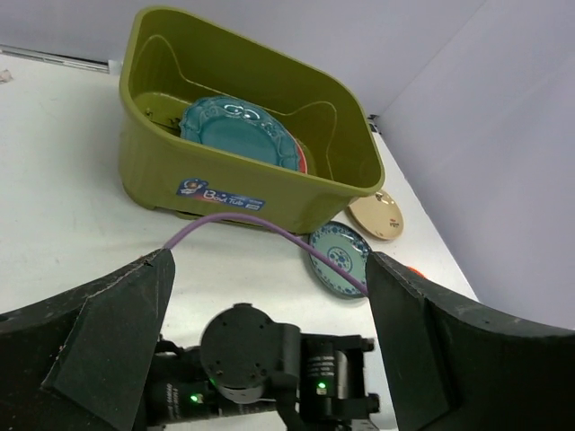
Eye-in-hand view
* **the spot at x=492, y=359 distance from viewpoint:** 59 mm
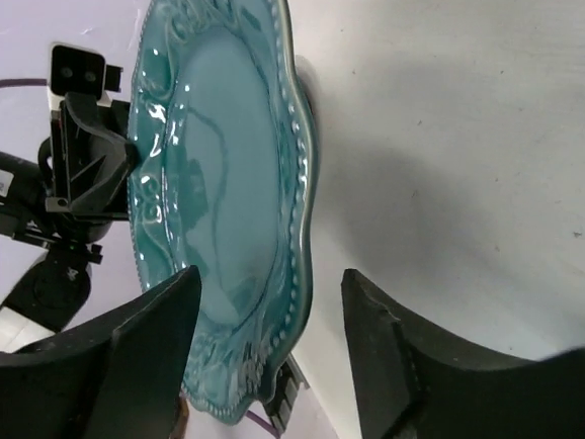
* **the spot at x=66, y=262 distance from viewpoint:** 358 mm
